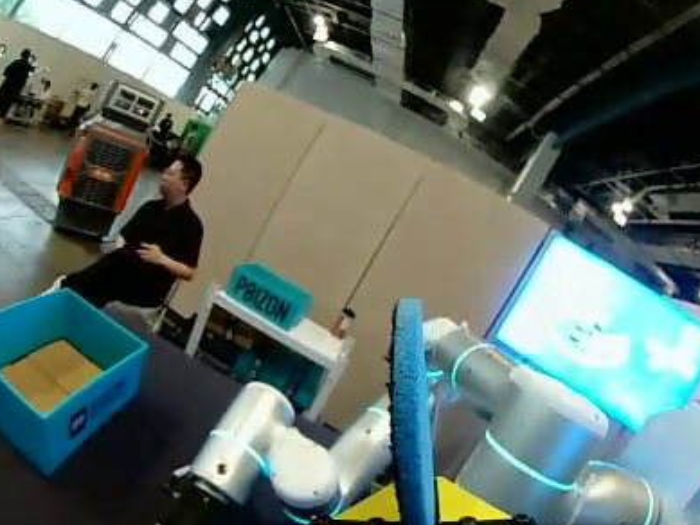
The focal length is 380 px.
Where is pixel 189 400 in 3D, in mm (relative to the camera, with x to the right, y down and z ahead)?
(-432, 331, 886)

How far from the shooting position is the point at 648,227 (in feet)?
17.315

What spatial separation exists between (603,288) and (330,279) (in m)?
1.540

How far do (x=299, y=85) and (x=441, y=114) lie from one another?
9.069ft

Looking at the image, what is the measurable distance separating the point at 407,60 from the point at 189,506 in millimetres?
6824

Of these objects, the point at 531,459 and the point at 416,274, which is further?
the point at 416,274

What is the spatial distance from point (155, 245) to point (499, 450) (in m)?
2.120

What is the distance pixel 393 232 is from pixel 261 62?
20.628 feet

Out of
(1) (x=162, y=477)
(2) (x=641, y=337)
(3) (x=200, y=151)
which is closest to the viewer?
(1) (x=162, y=477)

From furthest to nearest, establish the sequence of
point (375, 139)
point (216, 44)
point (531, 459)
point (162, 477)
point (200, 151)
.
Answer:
point (216, 44) → point (200, 151) → point (375, 139) → point (162, 477) → point (531, 459)

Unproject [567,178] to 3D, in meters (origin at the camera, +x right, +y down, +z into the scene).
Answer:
(3.751, -1.658, 5.898)

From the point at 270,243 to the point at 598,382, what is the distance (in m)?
2.053

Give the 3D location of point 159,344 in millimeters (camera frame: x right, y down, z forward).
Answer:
(-596, 218, 1049)

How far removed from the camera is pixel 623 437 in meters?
1.512

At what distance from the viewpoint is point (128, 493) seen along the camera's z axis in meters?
0.514

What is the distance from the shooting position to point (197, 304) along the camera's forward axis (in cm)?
253.1

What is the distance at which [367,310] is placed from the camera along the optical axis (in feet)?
7.355

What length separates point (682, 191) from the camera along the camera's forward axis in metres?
4.032

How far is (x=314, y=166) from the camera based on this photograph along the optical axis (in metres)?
2.380

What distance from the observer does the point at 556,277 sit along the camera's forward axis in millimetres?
1730

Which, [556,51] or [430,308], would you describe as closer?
[430,308]

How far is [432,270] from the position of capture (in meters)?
2.155

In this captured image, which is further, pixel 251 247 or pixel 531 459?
pixel 251 247
